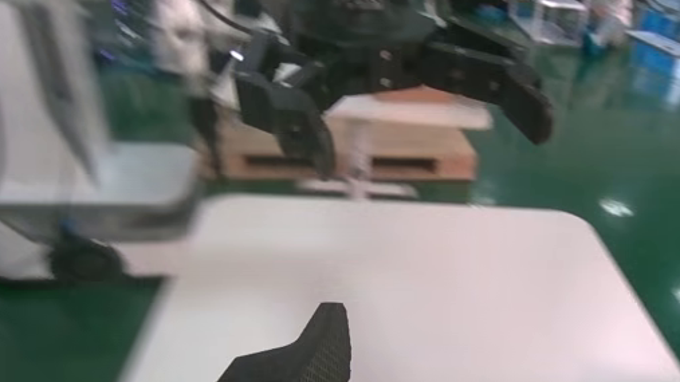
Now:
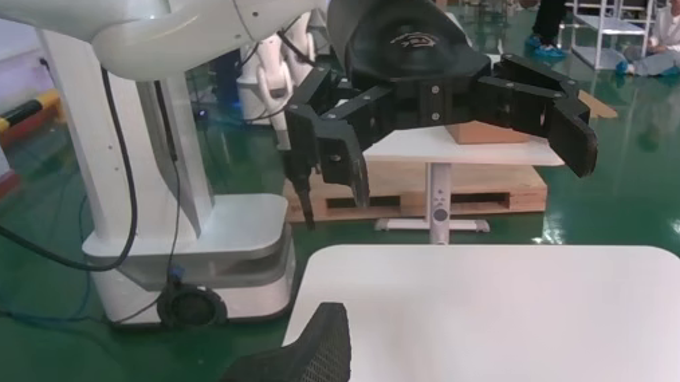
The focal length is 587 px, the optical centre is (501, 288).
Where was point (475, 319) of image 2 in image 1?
[377, 276]
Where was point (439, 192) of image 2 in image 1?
[358, 151]
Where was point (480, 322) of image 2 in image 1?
[383, 279]
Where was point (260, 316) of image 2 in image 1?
[163, 274]
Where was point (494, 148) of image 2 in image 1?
[418, 107]
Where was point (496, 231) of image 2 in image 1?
[423, 197]
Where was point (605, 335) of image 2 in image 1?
[509, 297]
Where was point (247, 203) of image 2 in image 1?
[152, 153]
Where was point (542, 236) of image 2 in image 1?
[468, 204]
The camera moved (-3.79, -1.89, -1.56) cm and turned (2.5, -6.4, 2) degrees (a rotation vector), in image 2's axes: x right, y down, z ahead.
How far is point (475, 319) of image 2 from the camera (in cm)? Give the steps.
Match in image 1: (377, 276)
Lens distortion: small
With the camera's turn undone = (377, 276) rotated by (-2.5, 6.4, -2) degrees = (444, 305)
Parallax in x = 444 - 475 = -31 px
Pixels from centre = 444 - 501 = -57 px
Depth = (focal length * move right - pixels from centre * move ahead) / parallax = (587 * (-3.79) - (-57) * (-1.56)) / (-31) = (-2224.73 - 88.92) / (-31) = -2313.65 / (-31) = 74.6 cm
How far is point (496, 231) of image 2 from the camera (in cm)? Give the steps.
Match in image 1: (423, 197)
Lens distortion: small
With the camera's turn undone = (423, 197) rotated by (-2.5, 6.4, -2) degrees = (487, 225)
Parallax in x = 487 - 496 = -9 px, too small to triangulate
Depth by eye ~ 240.7 cm
